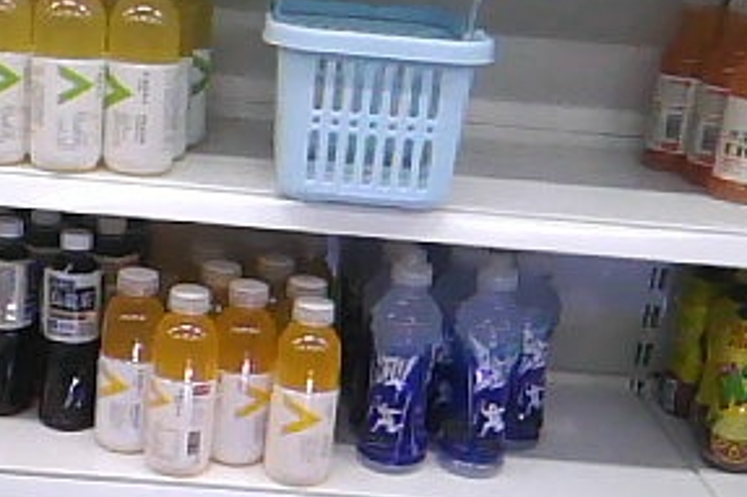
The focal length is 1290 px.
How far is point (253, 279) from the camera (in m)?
1.268
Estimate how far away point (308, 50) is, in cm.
107.5
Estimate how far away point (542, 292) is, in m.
1.359
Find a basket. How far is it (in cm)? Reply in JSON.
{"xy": [370, 81], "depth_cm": 108.9}
